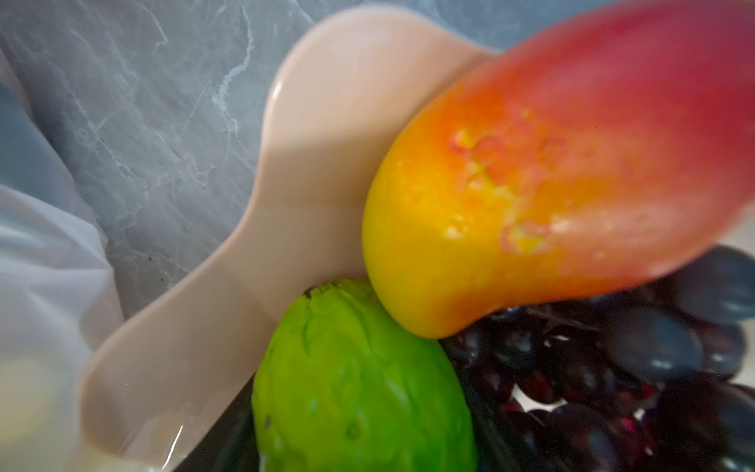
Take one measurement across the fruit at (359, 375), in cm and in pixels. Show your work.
Physical size ≈ 5.5 cm
Edges: (255, 375), (455, 375)
Size in the image = 455 − 255 = 200 px
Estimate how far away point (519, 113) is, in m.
0.051
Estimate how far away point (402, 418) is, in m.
0.060
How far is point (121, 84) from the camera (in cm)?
12.3
